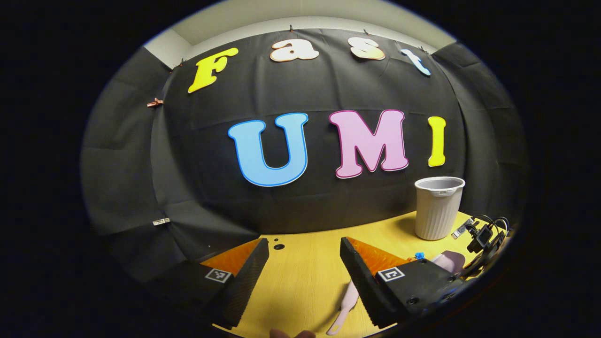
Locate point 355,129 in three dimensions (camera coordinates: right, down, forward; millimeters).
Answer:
(219, -190, 540)

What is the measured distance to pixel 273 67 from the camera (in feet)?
1.64

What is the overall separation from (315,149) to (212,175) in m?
0.47

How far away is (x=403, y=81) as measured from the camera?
48.6 centimetres

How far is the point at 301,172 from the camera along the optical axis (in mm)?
579

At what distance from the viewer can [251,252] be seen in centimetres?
10.1

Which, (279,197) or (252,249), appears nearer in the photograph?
(252,249)

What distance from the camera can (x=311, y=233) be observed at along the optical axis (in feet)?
2.15

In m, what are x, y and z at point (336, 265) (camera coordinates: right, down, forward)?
(0.122, 0.347, 0.394)

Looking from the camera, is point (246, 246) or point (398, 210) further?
point (398, 210)

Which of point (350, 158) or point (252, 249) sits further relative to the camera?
point (350, 158)

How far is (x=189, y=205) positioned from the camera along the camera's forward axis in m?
0.58

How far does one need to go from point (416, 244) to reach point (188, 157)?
1.05 metres

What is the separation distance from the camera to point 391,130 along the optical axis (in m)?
0.53

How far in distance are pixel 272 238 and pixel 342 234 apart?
0.33 m

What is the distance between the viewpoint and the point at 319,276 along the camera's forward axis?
35.3 cm

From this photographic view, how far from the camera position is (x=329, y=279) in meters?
0.33

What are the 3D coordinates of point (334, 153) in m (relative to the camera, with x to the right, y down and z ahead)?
(0.135, -0.084, 0.568)

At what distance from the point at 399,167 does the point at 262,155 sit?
23.29 inches

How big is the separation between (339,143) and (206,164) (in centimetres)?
57.4

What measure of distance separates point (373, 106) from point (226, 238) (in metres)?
0.99
